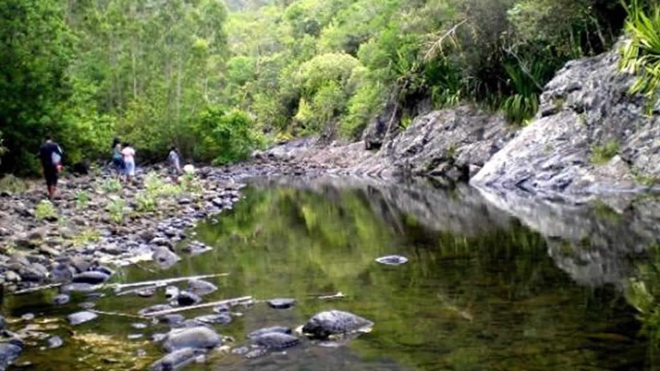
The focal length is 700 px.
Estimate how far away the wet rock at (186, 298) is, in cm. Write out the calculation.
Opposite edges: (175, 298), (201, 298)
Physical span ~ 33.4 cm
Span in the image = 201 - 175 = 26 px
Distance = focal length * physical span / span in the image = 700 * 33.4 / 26 = 899.2 cm
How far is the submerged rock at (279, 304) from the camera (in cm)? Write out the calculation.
Opposite edges: (266, 303), (295, 302)
Physical span ~ 36.7 cm
Span in the image = sqrt((295 - 266)**2 + (303 - 302)**2) = 29 px
Distance = focal length * physical span / span in the image = 700 * 36.7 / 29 = 885.9 cm
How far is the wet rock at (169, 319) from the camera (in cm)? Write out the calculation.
Opposite edges: (158, 321), (185, 317)
Physical span ~ 31.5 cm
Span in the image = sqrt((185 - 158)**2 + (321 - 317)**2) = 27 px
Distance = focal length * physical span / span in the image = 700 * 31.5 / 27 = 816.7 cm
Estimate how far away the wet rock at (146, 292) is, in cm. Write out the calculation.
Opposite edges: (136, 292), (156, 291)
Physical span ~ 28.3 cm
Span in the image = sqrt((156 - 136)**2 + (292 - 291)**2) = 20 px
Distance = focal length * physical span / span in the image = 700 * 28.3 / 20 = 990.5 cm
